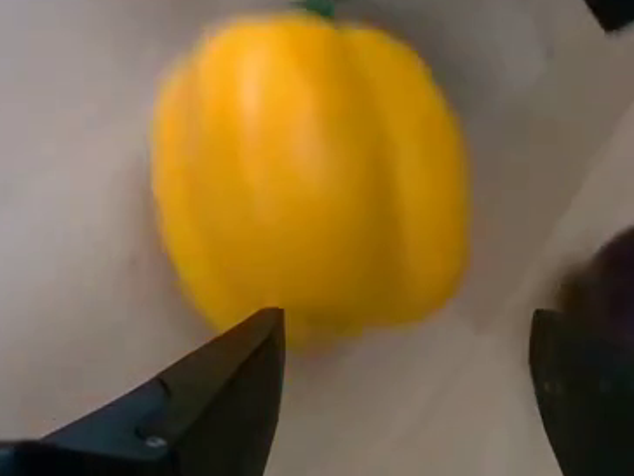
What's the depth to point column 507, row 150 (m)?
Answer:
About 0.236 metres from the camera.
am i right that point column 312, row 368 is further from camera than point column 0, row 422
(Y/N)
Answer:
Y
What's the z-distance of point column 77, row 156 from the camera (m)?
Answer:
Depth: 0.167 metres.
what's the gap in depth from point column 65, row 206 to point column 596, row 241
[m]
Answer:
Point column 596, row 241 is farther by 0.085 metres.
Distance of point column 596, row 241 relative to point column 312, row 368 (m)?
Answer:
My estimate is 0.148 metres.
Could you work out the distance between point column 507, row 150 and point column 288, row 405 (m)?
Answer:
Around 0.139 metres, point to point.
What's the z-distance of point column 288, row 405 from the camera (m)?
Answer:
Close to 0.179 metres.
